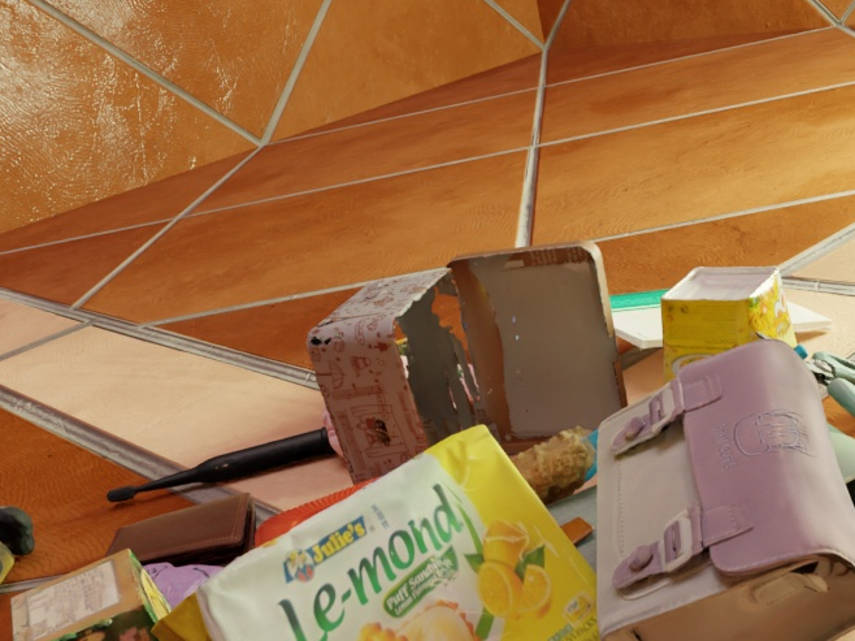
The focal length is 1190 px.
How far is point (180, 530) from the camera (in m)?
0.95
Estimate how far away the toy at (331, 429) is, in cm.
108.2
